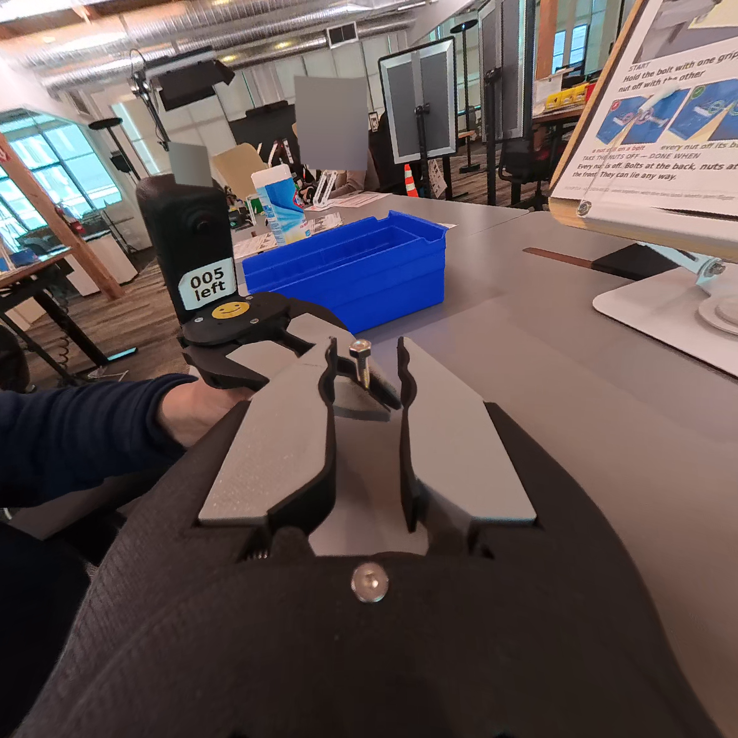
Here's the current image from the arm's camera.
1. Please determine whether the blue bin at (359,287) is closer to the camera than the nut at (360,346).
no
2. Estimate the distance from the camera to pixel (80,372).
2539 millimeters
3. Which is the more faraway one, pixel (29,34) or pixel (514,629)?
pixel (29,34)
4. Which is the more faraway one, pixel (342,499) or pixel (191,87)?
pixel (191,87)
5. Need depth of pixel (41,261) from the camera.
1834 millimeters
6. Kindly provide the distance between the blue bin at (359,287) and the nut at (360,346).
267 millimeters
